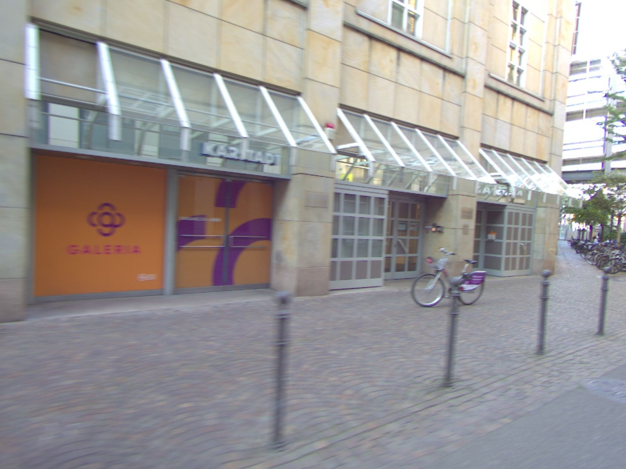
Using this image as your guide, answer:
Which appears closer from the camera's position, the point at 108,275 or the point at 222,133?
the point at 222,133

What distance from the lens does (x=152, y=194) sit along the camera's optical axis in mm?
7000

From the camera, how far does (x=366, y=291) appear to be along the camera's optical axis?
8572 millimetres

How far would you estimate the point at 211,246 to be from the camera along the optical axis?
7.81 metres

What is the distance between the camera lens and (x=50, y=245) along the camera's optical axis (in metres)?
6.13

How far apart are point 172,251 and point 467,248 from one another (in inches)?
319

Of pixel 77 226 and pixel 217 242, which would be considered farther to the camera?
pixel 217 242

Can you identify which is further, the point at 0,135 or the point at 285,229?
the point at 285,229

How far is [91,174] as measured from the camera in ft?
21.1

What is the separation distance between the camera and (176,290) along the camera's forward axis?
741 centimetres

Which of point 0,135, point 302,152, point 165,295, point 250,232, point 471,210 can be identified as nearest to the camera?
point 0,135

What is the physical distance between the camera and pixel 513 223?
44.2 feet

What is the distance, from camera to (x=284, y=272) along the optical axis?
7.99 meters

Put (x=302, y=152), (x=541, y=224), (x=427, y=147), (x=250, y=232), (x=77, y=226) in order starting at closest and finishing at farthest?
(x=77, y=226)
(x=302, y=152)
(x=250, y=232)
(x=427, y=147)
(x=541, y=224)

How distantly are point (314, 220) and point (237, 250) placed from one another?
1.74 metres

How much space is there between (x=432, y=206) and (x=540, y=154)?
17.6ft

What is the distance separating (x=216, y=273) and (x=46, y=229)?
9.85 feet

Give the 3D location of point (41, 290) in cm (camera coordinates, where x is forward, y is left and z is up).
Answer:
(613, 435, -86)

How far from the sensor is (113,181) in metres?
6.64

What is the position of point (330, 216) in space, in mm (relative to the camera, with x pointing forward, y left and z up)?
(8798, -400, 389)

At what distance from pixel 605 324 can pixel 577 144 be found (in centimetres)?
2590

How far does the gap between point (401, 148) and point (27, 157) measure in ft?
25.1

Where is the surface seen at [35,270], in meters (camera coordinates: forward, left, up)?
(6.05, 4.39, -0.56)
